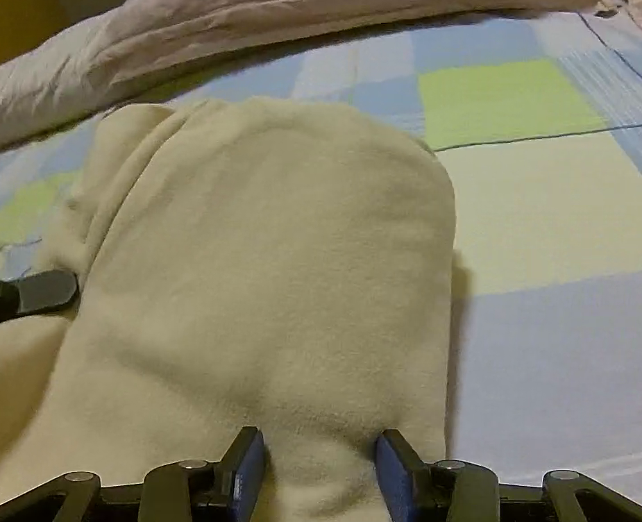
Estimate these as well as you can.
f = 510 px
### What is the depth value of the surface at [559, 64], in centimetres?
Looks like 44.1 centimetres.

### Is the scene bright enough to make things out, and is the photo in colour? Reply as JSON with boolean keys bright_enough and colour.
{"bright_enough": true, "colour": true}

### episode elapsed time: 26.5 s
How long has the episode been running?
The episode has been running for 26.5 s.

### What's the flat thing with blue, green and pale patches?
a patchwork-patterned bed cover

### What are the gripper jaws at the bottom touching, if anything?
The two jaws at the bottom appear to be touching the soft folded cloth.

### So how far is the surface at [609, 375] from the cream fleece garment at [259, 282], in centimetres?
14.0 centimetres

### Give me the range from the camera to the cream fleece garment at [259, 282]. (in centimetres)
Roughly 15.0 centimetres from the viewpoint.

